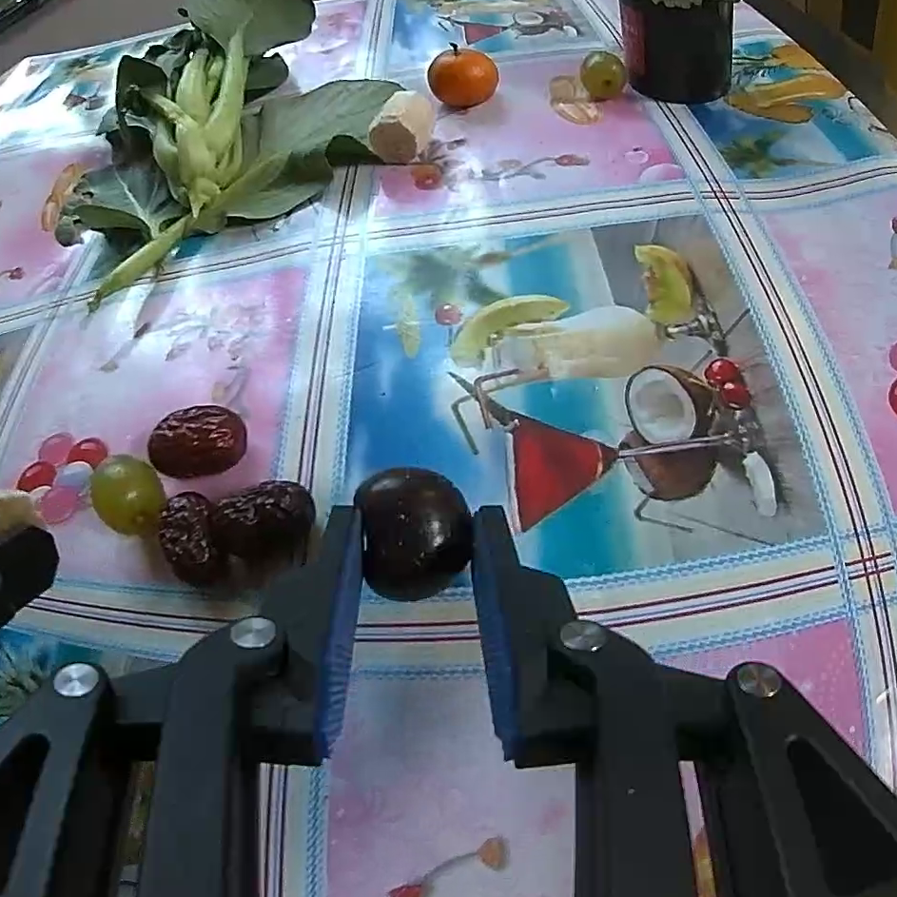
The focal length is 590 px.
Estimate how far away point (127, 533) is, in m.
0.149
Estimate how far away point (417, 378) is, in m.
0.166
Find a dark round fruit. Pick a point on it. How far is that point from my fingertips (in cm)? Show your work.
Where the fingertips would meet: at (417, 540), depth ≈ 12.9 cm
Dark round fruit: at (417, 522), depth ≈ 10.8 cm
Forward = object depth − fingertip depth = 10.8 − 12.9 = -2.1 cm
Right of the fingertips ≈ 0.0 cm
Down from the fingertips ≈ -1.0 cm
Distance = √(forward² + right² + down²) = √((-2.1)² + 0.0² + (-1.0)²) = 2.3 cm
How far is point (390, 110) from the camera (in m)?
0.219
